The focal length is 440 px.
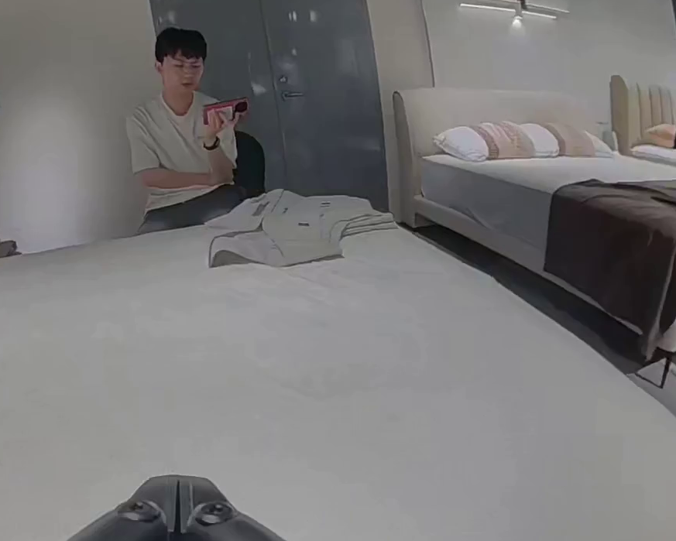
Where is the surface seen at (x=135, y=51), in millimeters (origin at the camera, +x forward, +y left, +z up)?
(2388, 1196, 1441)

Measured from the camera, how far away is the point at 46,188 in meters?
2.421

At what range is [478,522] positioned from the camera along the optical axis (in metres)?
0.328

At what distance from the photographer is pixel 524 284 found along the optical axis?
207.2 centimetres

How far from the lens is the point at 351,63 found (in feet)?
9.393

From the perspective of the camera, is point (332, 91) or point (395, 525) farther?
point (332, 91)

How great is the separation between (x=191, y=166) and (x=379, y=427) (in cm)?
141.7

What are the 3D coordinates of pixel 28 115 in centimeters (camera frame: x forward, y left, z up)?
(225.1, 193.6, 107.4)

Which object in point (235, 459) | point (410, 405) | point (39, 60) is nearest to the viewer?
point (235, 459)

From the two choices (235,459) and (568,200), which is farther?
(568,200)

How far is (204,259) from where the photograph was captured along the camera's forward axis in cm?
98.5

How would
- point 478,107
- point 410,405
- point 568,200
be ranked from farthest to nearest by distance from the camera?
point 478,107 → point 568,200 → point 410,405

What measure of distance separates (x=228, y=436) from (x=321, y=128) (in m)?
2.758

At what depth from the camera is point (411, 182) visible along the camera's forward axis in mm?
3036

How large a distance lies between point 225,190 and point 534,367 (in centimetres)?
138.7

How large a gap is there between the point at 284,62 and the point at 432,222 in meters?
1.430

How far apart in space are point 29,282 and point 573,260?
1880mm

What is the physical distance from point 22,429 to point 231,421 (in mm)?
254

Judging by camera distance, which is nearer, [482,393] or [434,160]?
[482,393]

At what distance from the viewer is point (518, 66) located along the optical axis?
3.232 meters

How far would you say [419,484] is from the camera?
0.370 metres

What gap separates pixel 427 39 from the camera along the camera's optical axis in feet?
9.727

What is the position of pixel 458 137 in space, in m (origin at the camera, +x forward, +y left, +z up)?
(2.738, -0.806, 0.828)
